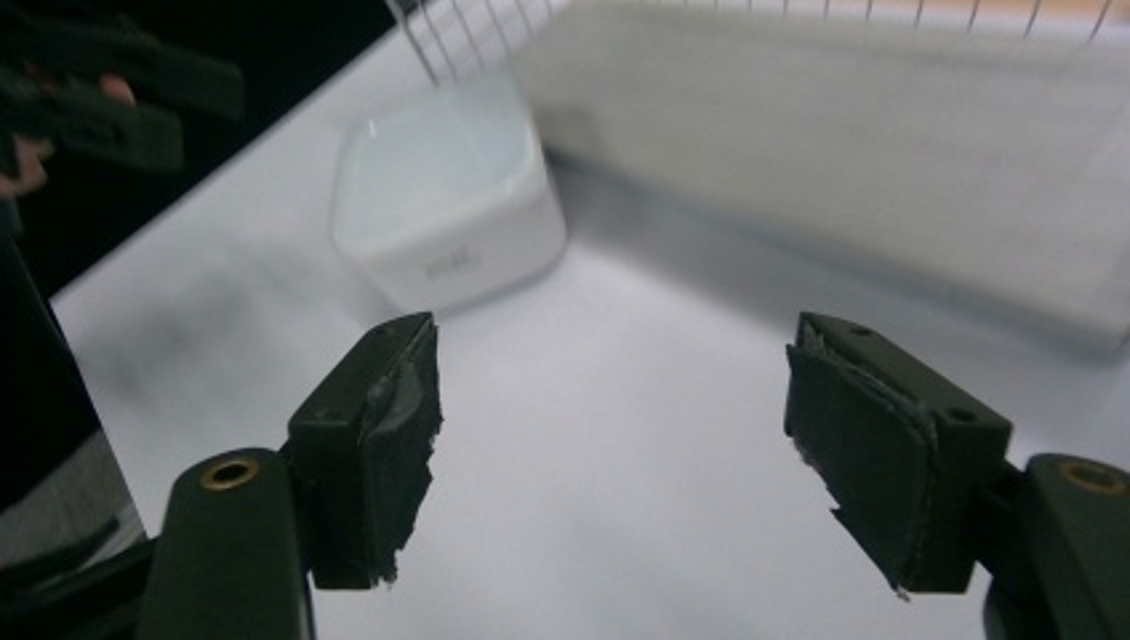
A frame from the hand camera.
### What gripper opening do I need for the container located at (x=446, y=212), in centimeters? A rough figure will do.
11 centimeters

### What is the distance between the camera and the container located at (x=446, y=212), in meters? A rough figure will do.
0.26 meters

